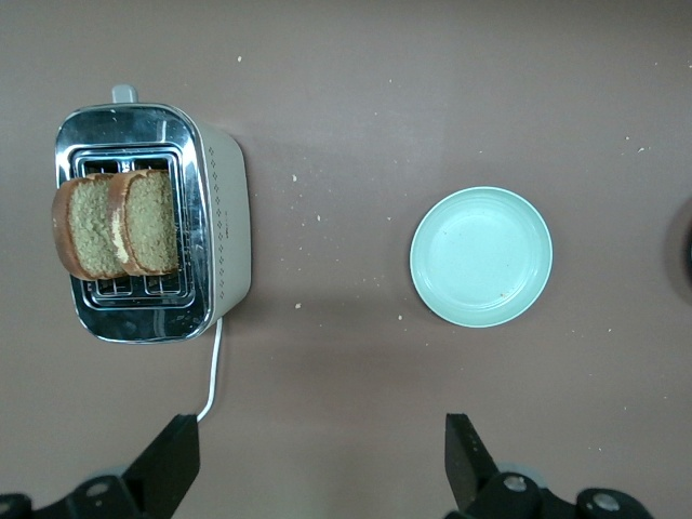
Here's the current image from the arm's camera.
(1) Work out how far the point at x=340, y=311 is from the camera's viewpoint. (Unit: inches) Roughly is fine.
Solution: 24
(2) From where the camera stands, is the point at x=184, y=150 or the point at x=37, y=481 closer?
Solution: point at x=184, y=150
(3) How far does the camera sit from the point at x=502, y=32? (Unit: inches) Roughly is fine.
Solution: 22
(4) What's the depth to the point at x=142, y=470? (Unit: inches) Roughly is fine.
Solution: 5
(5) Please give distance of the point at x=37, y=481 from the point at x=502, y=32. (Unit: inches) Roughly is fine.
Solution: 39
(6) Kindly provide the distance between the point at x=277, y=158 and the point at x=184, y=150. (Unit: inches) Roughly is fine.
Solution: 7
